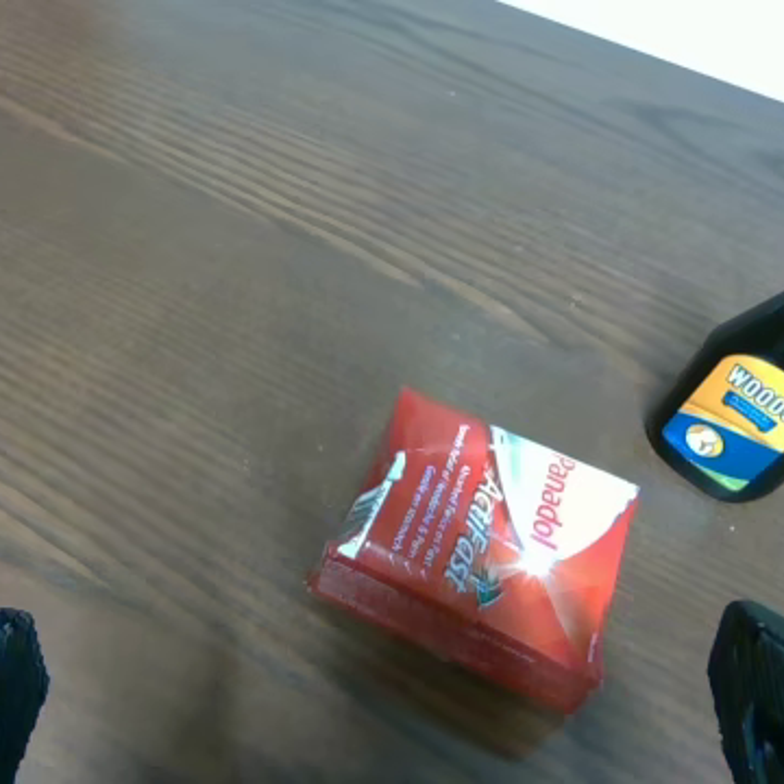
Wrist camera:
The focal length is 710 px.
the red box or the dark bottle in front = The red box.
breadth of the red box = 7.8 centimeters.
